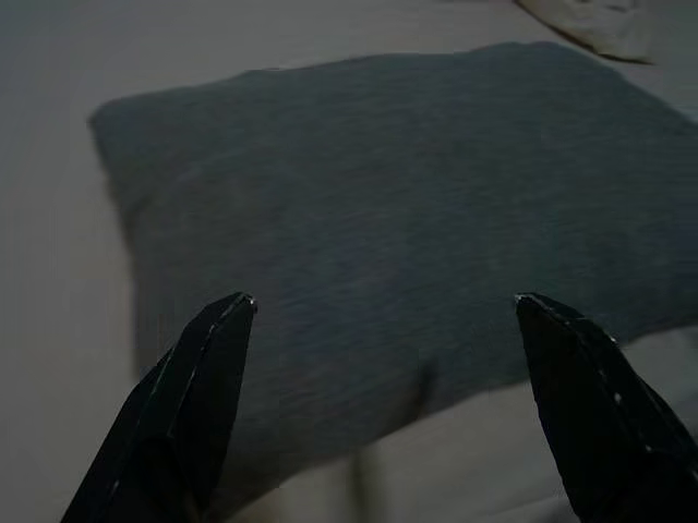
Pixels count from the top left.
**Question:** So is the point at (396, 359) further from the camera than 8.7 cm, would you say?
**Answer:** yes

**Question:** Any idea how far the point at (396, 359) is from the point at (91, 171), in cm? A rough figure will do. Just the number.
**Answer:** 28

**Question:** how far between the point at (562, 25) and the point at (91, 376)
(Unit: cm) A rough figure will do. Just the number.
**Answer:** 76

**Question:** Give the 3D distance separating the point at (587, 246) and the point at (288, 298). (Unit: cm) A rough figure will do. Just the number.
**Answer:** 14

